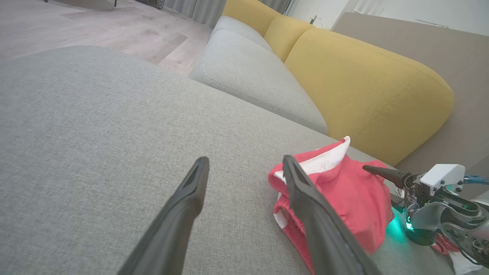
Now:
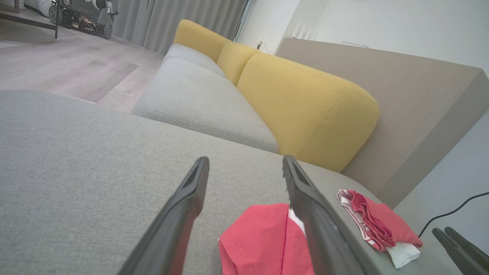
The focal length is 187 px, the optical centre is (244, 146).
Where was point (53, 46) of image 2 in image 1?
[113, 13]
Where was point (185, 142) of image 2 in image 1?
[245, 111]
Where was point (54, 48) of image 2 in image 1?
[114, 16]
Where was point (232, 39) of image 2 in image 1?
[282, 12]
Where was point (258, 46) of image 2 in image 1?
[312, 21]
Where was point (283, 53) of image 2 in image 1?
[341, 29]
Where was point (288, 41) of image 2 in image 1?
[348, 16]
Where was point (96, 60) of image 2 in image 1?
[150, 30]
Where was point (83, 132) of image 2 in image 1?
[156, 89]
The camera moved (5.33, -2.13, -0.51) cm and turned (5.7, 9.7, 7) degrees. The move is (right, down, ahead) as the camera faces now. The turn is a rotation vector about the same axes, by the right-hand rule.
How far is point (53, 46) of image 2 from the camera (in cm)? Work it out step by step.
In image 1: (113, 13)
Lens distortion: too large to triangulate
Depth by eye ≈ 148.8 cm
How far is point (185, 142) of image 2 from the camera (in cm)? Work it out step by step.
In image 1: (245, 111)
Lens distortion: small
Without the rotation = (245, 111) rotated by (-5.7, -9.7, -7) degrees = (210, 132)
Parallax in x = 210 - 185 = 25 px
Pixels from centre = 210 - 244 = -34 px
Depth = (focal length · move right - pixels from centre · move ahead) / parallax = (187 · 5.33 - (-34) · (-0.51)) / 25 = (996.71 - 17.34) / 25 = 979.37 / 25 = 39.2 cm
